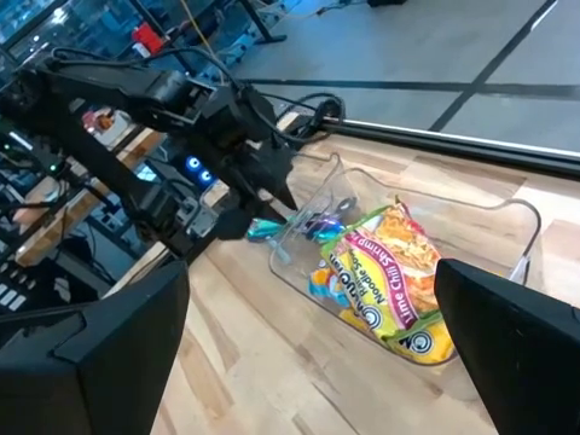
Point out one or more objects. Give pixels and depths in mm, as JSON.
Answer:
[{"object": "snack packets", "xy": [389, 290], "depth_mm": 377}]

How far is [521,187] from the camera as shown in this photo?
472 mm

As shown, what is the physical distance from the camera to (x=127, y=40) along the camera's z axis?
4386 millimetres

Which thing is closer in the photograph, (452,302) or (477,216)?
(452,302)

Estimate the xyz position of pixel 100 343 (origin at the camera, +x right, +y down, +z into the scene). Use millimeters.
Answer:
(-31, 21, 64)

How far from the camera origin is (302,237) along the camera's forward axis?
635 millimetres

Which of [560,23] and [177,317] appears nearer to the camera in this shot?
[177,317]

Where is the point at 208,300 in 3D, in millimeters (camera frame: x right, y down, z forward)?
(-139, 140, 669)

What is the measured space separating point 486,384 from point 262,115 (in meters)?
0.43

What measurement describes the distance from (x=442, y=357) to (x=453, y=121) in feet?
6.05

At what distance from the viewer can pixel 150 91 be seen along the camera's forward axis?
0.47 metres

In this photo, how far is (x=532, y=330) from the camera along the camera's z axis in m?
0.08

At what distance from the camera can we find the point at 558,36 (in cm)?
195.5

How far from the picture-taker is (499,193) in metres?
0.48

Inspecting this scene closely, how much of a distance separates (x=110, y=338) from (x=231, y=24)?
5354 mm

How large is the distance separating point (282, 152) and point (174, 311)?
44.6 cm

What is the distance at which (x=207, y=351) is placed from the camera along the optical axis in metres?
0.59

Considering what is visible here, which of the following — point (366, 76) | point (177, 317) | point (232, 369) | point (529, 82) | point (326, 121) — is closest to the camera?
point (177, 317)
